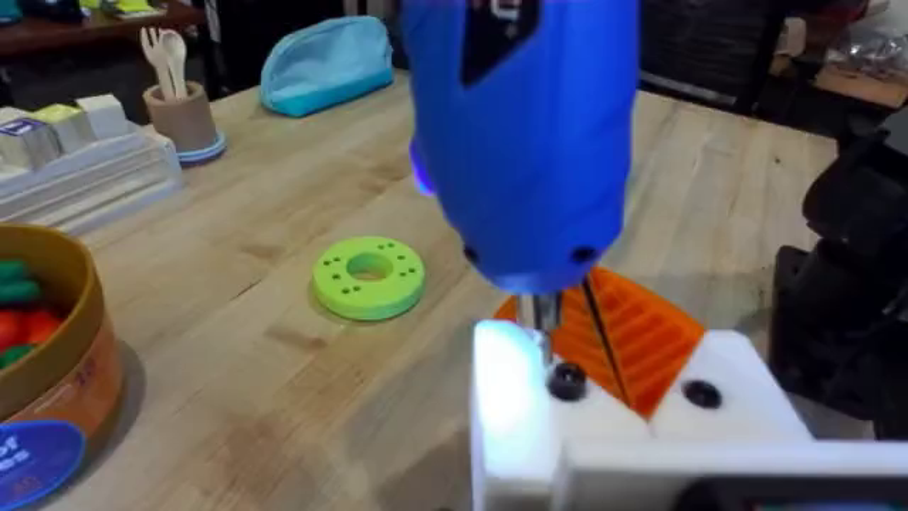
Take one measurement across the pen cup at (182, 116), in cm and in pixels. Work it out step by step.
True span ≈ 5.5 cm
Endpoints: (154, 124), (208, 109)
Apparent span = √((208 - 154)² + (124 - 109)²) = 56 px
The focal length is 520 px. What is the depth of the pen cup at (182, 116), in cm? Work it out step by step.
Distance from the camera = focal length × true span / apparent span = 520 × 5.5 / 56 = 51.1 cm
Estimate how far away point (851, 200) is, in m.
0.315
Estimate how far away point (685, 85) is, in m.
1.611
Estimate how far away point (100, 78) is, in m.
2.560
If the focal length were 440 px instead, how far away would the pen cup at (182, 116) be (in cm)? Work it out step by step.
Distance from the camera = focal length × true span / apparent span = 440 × 5.5 / 56 = 43.2 cm
